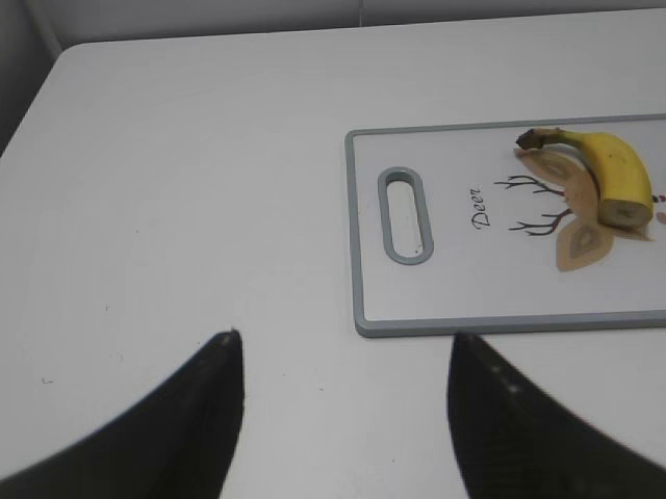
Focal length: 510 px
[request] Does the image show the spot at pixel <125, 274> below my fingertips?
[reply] No.
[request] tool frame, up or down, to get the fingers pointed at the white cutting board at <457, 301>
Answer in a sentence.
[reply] The gripper should go down.
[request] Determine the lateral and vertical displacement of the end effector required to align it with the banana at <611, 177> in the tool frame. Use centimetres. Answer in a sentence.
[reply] The gripper should go 22 cm right and 3 cm down.
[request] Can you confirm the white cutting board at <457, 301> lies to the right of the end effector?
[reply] Yes.
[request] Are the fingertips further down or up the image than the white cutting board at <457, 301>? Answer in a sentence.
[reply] The fingertips are further down in the image.
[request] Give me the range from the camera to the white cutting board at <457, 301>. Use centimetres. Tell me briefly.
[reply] Approximately 38 cm.
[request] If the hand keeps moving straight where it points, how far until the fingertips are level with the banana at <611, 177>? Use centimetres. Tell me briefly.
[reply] Around 31 cm forward.
